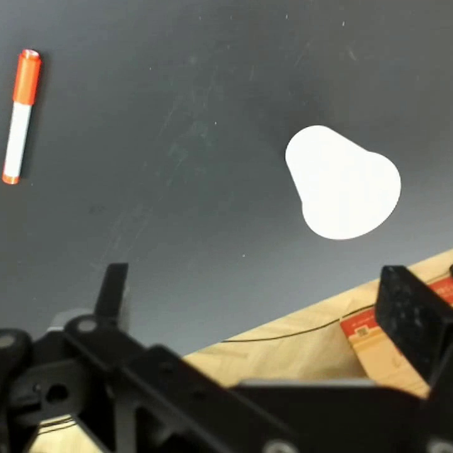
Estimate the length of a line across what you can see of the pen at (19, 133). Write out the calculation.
Real size ≈ 14.1 cm
Opposite edges: (12, 184), (31, 49)
Size in the image = √((31 − 12)² + (184 − 49)²) = 136 px
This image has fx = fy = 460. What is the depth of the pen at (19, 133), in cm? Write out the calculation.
Distance from the camera = focal length × real size / size in the image = 460 × 14.1 / 136 = 47.7 cm
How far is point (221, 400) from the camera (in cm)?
8.2
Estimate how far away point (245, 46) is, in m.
0.449
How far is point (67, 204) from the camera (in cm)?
53.2
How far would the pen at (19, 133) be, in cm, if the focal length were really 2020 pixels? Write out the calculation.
Distance from the camera = focal length × real size / size in the image = 2020 × 14.1 / 136 = 209.4 cm
